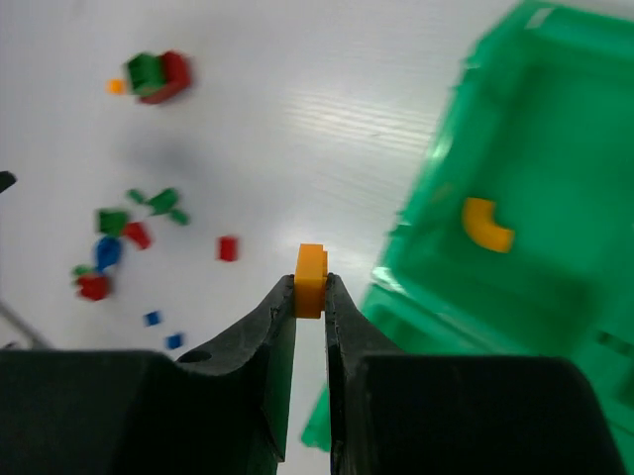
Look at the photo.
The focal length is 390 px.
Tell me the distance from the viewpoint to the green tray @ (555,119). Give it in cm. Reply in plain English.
The green tray @ (555,119) sits about 24.5 cm away.
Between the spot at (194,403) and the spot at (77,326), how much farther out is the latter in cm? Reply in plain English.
by 54.1 cm
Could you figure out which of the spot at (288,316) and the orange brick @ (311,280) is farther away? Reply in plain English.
The orange brick @ (311,280) is the farther one.
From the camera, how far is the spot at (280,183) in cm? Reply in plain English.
The camera is 36.1 cm from the spot at (280,183).
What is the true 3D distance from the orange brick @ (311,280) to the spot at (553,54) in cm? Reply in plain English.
approx 20.1 cm
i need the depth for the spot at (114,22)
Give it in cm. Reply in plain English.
Looks like 45.0 cm.
